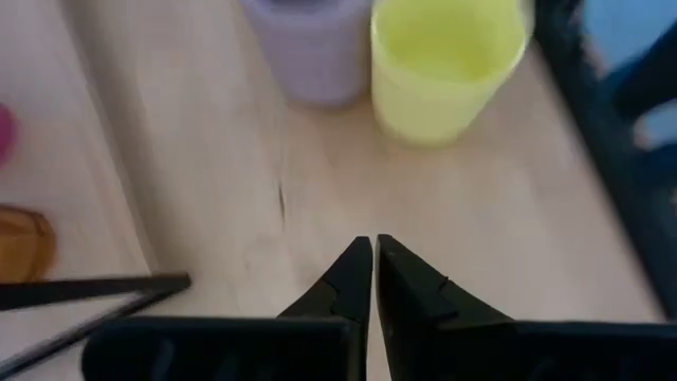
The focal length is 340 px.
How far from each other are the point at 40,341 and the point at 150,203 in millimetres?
110

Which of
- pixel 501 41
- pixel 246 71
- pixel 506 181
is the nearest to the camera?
pixel 501 41

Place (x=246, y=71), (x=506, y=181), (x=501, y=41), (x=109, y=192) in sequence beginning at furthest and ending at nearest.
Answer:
(x=246, y=71) > (x=506, y=181) > (x=109, y=192) > (x=501, y=41)

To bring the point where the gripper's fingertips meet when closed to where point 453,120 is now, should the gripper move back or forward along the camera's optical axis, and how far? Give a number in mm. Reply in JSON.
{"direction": "forward", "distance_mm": 107}

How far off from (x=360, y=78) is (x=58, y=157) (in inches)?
8.69

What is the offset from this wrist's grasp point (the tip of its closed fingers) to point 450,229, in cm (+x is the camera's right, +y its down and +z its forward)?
(7.0, 0.7, 14.2)

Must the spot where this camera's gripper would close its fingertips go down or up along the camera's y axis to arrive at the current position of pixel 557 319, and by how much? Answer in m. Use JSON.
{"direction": "down", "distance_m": 0.066}

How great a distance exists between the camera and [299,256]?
0.838 ft

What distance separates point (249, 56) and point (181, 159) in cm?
10.6

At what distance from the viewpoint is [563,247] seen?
0.797 feet

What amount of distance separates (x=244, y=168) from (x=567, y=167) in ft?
0.815

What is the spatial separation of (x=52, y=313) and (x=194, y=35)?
0.795 feet

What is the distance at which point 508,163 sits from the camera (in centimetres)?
26.0

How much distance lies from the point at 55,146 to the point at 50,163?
1.3 cm

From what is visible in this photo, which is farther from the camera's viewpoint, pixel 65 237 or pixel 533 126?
pixel 533 126

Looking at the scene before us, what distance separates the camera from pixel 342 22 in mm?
188

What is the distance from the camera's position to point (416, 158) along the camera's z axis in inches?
10.48

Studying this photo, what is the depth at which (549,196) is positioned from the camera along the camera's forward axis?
252 millimetres

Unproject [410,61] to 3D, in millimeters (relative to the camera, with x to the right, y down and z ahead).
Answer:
(51, -98, 252)

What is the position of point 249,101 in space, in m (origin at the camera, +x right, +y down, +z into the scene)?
(-0.078, -0.078, 0.288)

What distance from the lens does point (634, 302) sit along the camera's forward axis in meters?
0.231

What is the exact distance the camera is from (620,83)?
0.855 feet

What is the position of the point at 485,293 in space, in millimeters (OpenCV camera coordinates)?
(101, 70, 240)

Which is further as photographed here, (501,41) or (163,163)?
(163,163)

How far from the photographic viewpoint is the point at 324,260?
253 millimetres

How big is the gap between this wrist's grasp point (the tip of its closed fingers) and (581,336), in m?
0.077

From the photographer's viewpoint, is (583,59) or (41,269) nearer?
(41,269)
